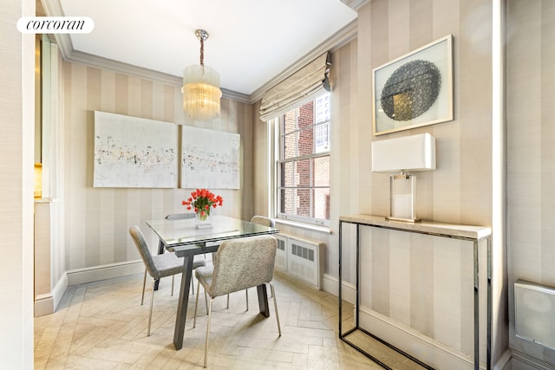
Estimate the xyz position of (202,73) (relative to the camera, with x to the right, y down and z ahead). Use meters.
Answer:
(-0.73, -1.09, 2.30)

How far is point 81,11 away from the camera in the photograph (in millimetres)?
2227

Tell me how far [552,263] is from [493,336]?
54 centimetres

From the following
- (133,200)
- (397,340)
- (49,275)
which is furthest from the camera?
(133,200)

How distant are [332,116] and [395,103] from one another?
1.00 meters

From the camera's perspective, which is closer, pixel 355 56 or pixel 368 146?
pixel 368 146

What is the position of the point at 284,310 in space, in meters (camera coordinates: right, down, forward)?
(0.06, 1.24, 2.32)

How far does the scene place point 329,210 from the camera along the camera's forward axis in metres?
2.95

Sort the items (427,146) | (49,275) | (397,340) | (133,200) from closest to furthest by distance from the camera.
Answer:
1. (427,146)
2. (397,340)
3. (49,275)
4. (133,200)

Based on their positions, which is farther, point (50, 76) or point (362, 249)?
point (50, 76)

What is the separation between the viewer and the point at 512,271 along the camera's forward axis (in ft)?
4.92

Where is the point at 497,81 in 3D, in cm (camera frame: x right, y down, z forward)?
(131, -62, 140)

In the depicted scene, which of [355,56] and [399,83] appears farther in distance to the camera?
[355,56]

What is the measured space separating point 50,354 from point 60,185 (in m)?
1.83

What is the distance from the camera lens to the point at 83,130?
9.71 ft

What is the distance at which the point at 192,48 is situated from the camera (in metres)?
2.79

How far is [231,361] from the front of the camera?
5.41ft

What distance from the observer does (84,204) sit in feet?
9.73

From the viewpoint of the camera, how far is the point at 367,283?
2.01 meters

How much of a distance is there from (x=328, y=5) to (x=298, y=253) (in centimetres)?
268

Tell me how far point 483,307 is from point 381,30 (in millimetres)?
2088

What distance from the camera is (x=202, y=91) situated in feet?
7.49

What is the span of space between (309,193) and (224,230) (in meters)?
1.48
